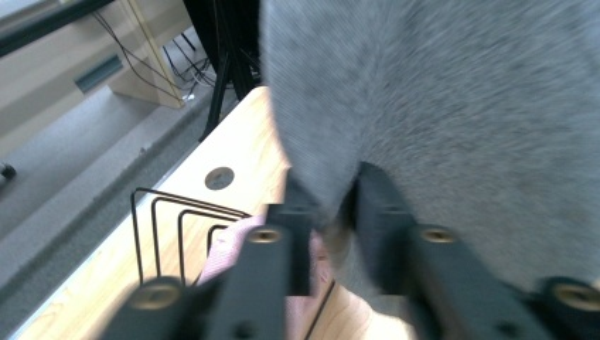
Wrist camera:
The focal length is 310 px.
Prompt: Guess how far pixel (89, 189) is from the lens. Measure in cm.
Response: About 133.6 centimetres

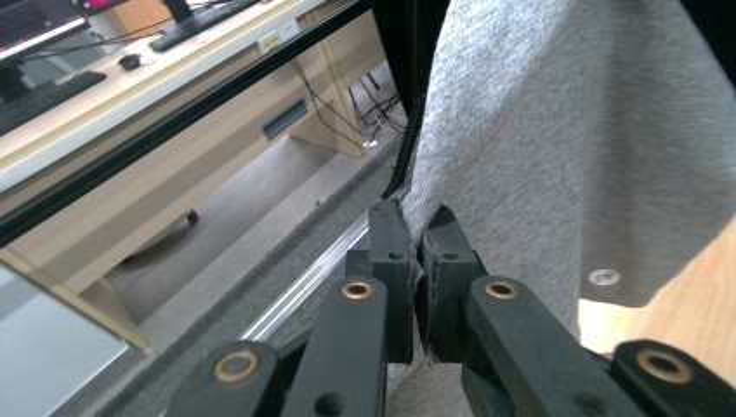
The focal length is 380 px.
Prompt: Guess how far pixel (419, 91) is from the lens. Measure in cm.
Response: About 143.9 centimetres

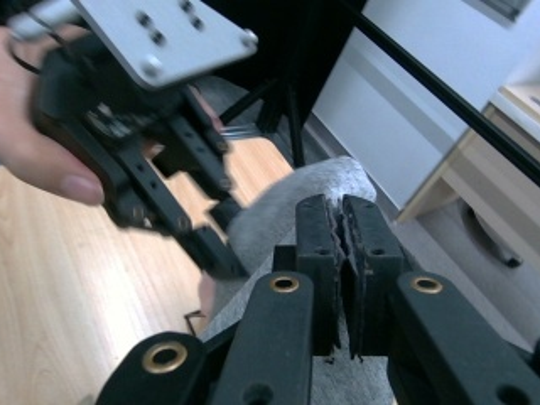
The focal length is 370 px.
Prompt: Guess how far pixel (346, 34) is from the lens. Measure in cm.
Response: About 143.8 centimetres

